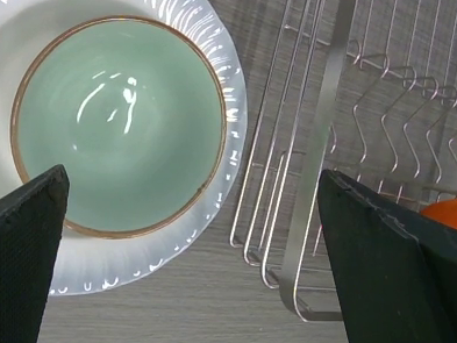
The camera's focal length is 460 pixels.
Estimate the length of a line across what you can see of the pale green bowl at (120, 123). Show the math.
Physical span ≈ 11.6 cm
Edges: (47, 50), (192, 199)
Apparent span = √((192 − 47)² + (199 − 50)²) = 208 px
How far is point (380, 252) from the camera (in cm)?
10.0
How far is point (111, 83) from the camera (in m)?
0.275
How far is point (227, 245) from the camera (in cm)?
36.7
